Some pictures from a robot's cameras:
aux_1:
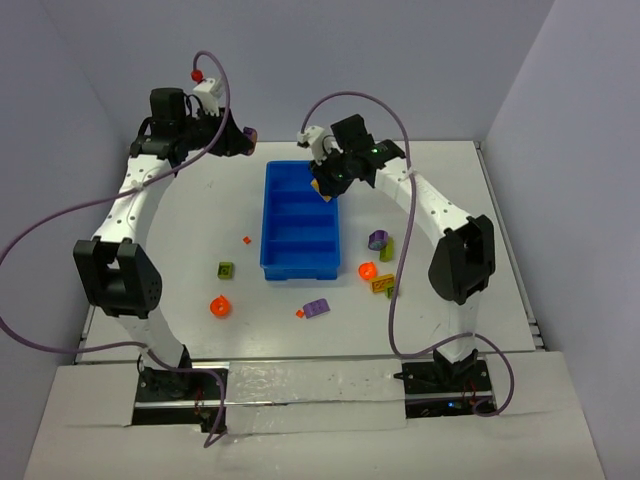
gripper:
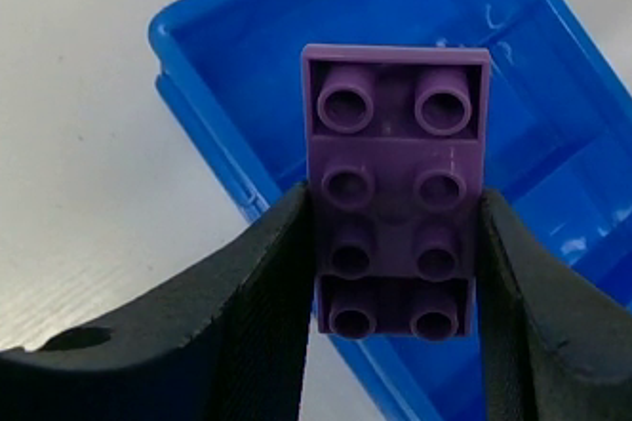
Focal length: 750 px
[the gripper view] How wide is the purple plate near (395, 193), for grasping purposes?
0.032 m
